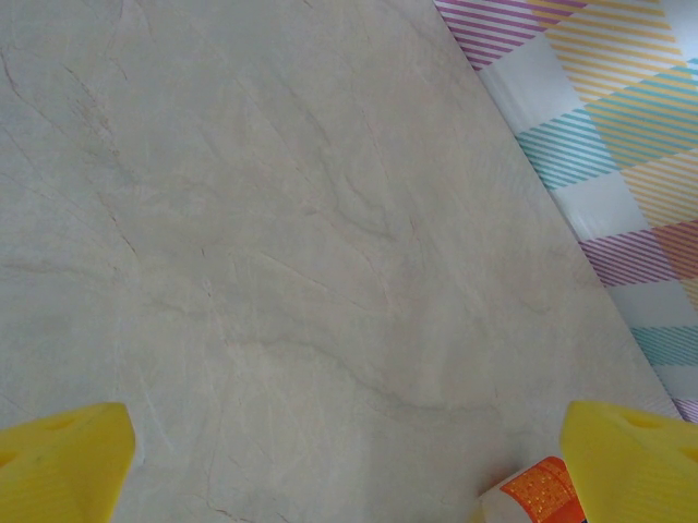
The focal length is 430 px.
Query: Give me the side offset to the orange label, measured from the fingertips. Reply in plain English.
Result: 17.1 centimetres right, roughly.
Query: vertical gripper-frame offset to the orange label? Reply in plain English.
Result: Should be 26.1 centimetres down.
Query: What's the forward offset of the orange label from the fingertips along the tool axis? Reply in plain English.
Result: Estimated 17.1 centimetres.
